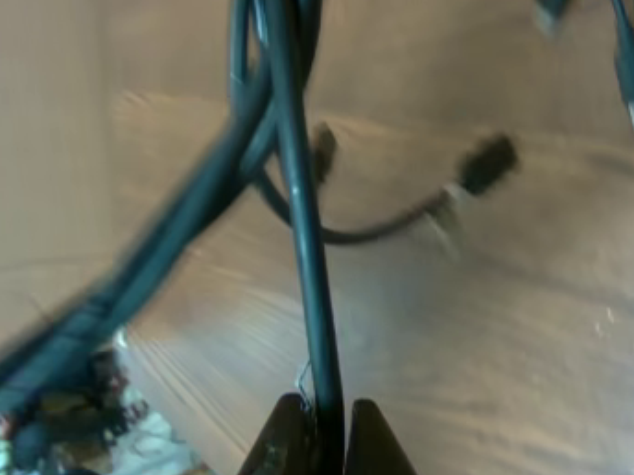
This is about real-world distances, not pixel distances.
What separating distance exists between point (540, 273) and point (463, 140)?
8.8 centimetres

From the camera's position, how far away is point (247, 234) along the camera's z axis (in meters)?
0.567

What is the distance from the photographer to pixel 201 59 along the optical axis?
0.589 metres

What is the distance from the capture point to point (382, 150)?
0.402 m

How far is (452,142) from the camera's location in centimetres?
35.4

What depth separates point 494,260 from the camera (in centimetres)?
34.3

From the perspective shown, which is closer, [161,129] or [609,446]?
[609,446]

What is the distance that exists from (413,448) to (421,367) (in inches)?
2.51

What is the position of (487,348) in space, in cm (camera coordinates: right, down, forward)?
(10.2, 6.6, 35.7)

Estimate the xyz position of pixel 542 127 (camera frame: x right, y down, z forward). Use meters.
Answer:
(0.118, -0.057, 0.304)

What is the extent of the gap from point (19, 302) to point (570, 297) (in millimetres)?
730

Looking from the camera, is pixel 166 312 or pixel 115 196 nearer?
pixel 166 312

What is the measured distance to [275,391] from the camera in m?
0.567

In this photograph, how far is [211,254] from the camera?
635mm

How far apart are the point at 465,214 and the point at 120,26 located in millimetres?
572

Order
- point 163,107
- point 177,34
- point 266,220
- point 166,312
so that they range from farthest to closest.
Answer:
point 166,312, point 163,107, point 177,34, point 266,220

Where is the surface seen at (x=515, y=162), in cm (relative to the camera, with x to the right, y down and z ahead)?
(10.8, -4.1, 32.1)

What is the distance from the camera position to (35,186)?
79.2cm

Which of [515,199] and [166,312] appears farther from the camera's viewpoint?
[166,312]

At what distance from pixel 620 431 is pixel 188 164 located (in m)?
0.486

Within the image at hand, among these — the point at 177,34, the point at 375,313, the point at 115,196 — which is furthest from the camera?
the point at 115,196

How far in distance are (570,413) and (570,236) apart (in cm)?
9.6

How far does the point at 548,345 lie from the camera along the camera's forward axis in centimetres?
32.3
